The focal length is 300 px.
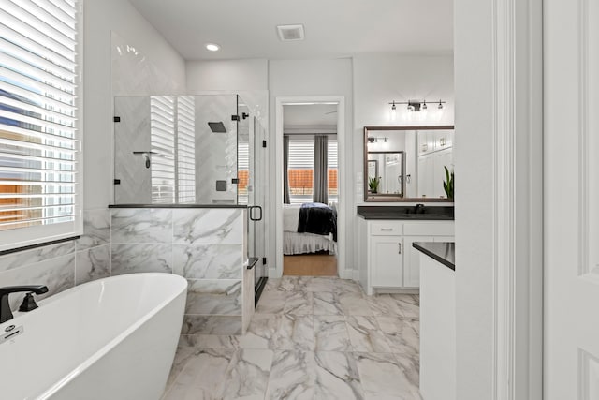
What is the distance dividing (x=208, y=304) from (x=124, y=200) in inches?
40.8

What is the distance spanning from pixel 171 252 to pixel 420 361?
1.76m

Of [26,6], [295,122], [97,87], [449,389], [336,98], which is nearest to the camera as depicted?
[449,389]

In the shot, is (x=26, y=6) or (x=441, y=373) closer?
(x=441, y=373)

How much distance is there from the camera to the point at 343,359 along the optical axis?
78.2 inches

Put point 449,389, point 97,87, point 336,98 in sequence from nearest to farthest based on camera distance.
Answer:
point 449,389
point 97,87
point 336,98

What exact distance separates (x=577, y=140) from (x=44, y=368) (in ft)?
6.72

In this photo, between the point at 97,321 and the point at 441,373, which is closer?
the point at 441,373

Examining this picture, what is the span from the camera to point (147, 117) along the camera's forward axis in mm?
2562

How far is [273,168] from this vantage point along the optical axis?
12.2 ft

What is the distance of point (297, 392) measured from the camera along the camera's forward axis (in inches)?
65.9

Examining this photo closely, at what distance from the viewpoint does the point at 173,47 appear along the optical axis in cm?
336

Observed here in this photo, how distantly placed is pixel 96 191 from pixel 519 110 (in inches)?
94.4

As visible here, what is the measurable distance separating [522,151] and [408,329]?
2.11 metres

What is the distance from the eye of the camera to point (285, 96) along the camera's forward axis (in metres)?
3.72

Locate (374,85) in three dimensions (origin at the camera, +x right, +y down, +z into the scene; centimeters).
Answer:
(90, -136, 363)

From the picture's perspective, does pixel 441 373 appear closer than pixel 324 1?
Yes

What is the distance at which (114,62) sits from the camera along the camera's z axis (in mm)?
2305

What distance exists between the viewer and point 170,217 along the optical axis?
223 centimetres

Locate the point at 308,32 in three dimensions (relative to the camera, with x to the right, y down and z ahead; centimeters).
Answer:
(9, -169, 307)

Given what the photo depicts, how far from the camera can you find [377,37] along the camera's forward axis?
319 cm

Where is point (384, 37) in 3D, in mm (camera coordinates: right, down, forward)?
(891, -1712, 3195)

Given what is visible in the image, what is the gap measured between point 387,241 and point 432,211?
874 millimetres
